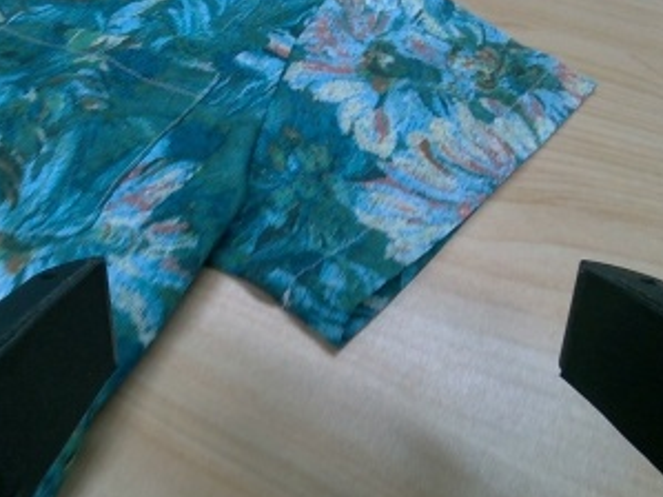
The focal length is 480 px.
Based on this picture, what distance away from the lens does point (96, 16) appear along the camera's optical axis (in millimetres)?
205

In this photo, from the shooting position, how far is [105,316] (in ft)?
0.27

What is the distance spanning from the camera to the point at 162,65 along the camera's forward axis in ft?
0.61

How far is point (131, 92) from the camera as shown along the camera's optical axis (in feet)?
0.57

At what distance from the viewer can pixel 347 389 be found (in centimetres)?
13.2

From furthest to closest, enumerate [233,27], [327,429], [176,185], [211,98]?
[233,27] → [211,98] → [176,185] → [327,429]

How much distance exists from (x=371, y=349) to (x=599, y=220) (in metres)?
0.09

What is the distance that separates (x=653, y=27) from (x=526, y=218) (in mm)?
134

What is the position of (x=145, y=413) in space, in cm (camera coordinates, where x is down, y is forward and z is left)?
(4.3, 12.3, 4.9)

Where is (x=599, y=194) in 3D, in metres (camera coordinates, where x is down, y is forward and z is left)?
(-0.019, 0.174, -0.092)

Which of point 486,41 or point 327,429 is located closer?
point 327,429

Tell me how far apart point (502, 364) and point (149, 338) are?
0.10 meters

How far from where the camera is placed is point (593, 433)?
0.13 m

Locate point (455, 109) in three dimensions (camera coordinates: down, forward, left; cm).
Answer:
(-5.3, 18.8, -4.7)

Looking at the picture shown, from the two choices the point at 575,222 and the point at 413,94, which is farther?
the point at 413,94

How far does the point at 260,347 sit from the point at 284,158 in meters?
0.07

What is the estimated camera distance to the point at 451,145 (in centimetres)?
17.8

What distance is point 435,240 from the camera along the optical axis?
0.498ft

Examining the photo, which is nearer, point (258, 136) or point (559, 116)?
point (258, 136)

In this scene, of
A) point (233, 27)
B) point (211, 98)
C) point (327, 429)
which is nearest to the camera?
point (327, 429)

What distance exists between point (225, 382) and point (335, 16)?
0.15 metres

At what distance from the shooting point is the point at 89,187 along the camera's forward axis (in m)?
0.15

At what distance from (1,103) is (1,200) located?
1.68 inches
